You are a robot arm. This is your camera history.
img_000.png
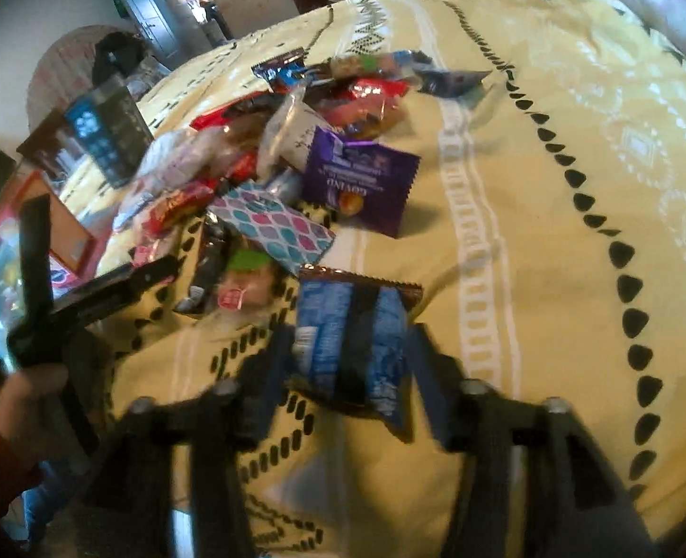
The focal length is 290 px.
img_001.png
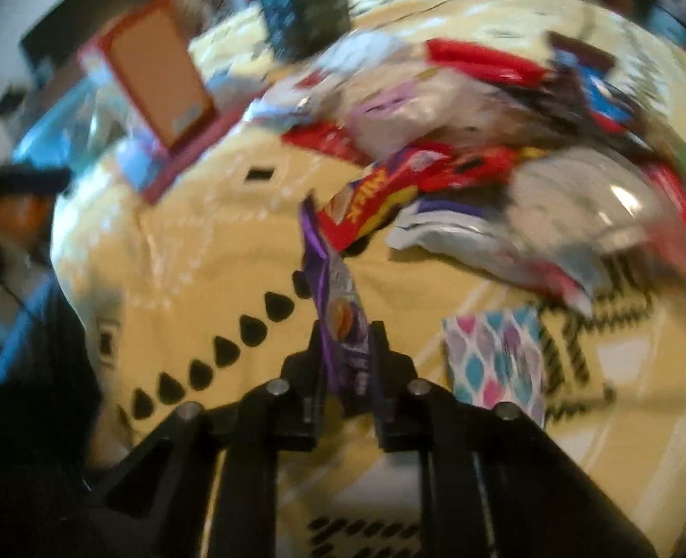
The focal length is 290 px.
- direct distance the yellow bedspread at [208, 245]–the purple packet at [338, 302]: 4.7 inches
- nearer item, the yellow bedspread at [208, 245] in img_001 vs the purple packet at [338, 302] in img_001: the purple packet
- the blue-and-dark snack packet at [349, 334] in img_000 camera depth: 4.6 inches
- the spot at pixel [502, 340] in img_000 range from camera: 4.5 inches
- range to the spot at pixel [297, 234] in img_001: 6.7 inches
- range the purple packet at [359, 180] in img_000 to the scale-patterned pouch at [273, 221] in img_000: 2.3 inches
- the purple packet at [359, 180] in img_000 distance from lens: 6.4 inches
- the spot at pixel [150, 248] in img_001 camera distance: 7.5 inches
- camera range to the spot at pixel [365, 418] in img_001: 4.4 inches
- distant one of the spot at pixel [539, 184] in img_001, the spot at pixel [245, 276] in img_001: the spot at pixel [245, 276] in img_001
